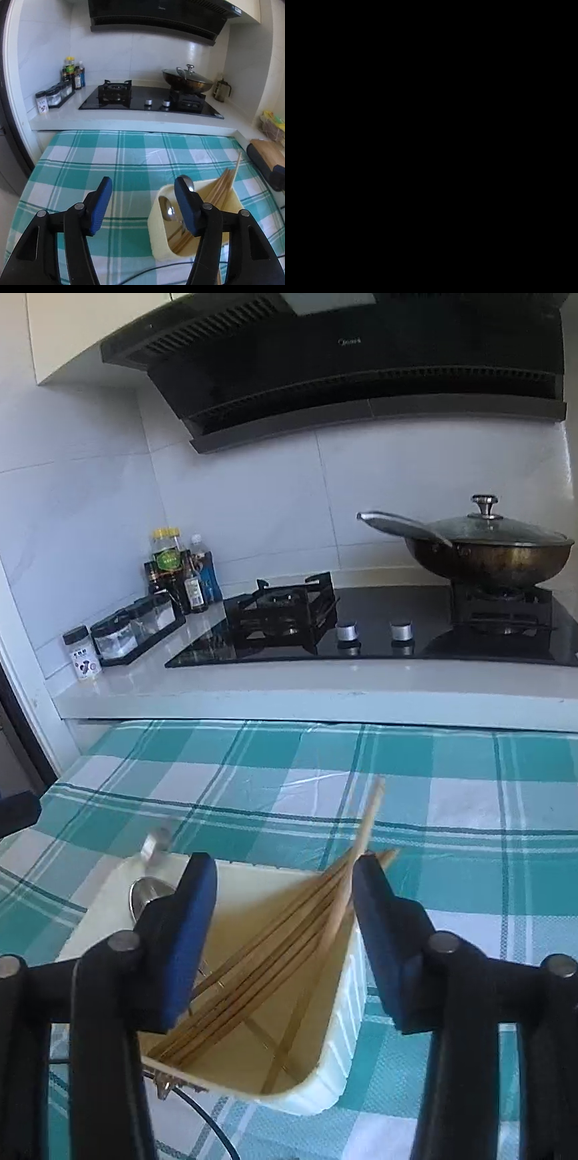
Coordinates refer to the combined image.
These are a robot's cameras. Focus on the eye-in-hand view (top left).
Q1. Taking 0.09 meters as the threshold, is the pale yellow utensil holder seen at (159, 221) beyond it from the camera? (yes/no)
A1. Yes

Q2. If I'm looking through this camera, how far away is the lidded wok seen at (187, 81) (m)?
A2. 0.600

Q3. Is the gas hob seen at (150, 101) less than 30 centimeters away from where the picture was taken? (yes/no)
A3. No

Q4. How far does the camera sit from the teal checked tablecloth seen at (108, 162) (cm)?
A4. 41.4

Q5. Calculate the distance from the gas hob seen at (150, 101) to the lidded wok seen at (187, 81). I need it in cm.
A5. 21.8

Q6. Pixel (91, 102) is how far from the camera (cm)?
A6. 62.6

